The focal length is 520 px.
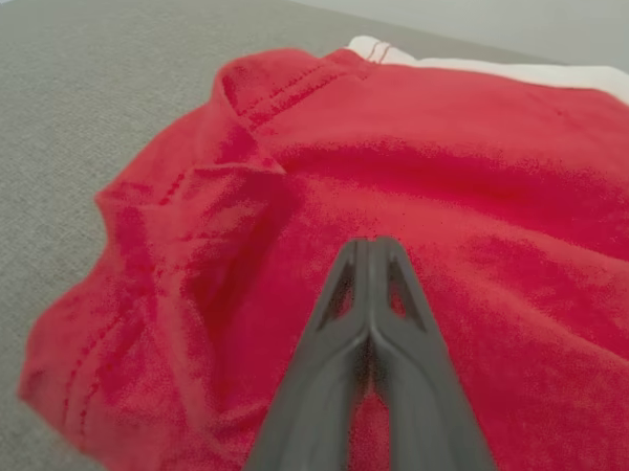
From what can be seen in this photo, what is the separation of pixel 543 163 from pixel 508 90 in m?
0.034

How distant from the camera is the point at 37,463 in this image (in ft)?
0.528

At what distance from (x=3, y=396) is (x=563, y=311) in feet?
0.571

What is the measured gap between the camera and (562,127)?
140 millimetres

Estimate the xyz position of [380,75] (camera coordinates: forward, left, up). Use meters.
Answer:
(0.168, -0.022, 0.053)

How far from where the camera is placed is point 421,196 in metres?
0.137

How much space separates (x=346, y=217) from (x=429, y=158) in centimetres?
2.8

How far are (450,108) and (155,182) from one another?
0.084 metres

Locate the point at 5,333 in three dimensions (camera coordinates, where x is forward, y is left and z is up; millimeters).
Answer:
(198, 108, -35)

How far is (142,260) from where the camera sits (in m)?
0.128

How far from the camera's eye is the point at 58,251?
222 mm

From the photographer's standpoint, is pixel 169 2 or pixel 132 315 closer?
pixel 132 315

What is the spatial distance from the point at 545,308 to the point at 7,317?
0.187 m

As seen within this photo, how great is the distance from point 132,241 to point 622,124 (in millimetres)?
137

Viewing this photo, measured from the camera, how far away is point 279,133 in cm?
14.8

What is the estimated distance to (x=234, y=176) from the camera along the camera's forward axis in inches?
5.07

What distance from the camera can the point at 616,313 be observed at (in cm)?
11.2

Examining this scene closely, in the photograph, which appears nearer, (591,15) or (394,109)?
(394,109)

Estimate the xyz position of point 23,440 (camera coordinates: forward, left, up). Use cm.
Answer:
(16.7, 8.7, -6.2)

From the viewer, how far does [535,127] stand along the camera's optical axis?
0.462 ft

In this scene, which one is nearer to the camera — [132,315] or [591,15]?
[132,315]
